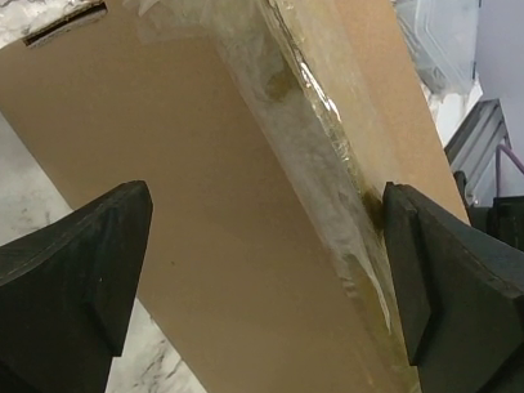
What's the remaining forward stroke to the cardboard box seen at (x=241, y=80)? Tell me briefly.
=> Still 1.7 centimeters.
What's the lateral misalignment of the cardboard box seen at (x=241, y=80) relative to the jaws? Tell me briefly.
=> Around 0.6 centimeters left.
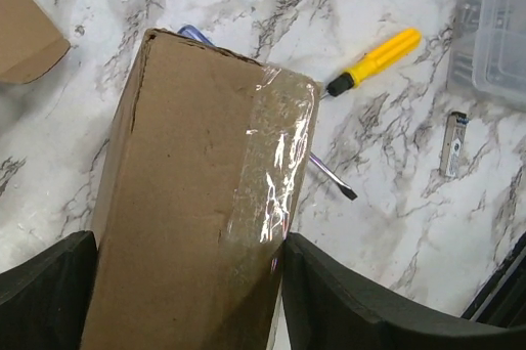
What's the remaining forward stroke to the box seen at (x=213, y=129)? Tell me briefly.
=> Still 1.7 centimeters.
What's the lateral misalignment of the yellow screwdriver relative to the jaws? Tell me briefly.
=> Around 16.5 centimeters right.
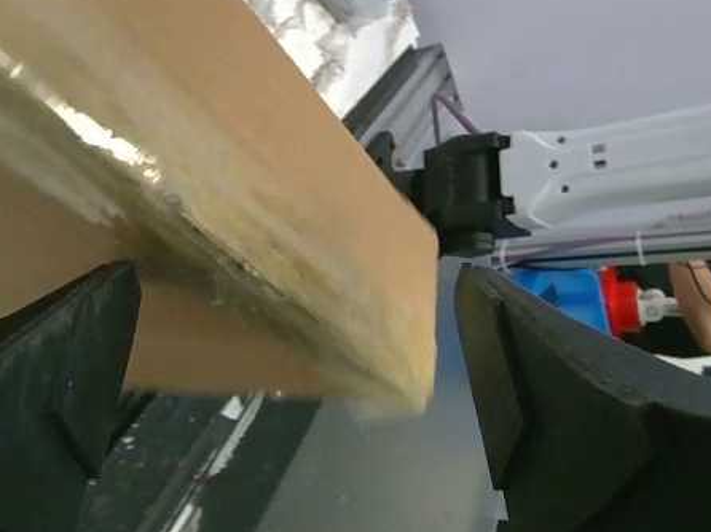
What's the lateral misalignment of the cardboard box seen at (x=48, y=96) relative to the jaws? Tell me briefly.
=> Around 4.0 centimeters left.
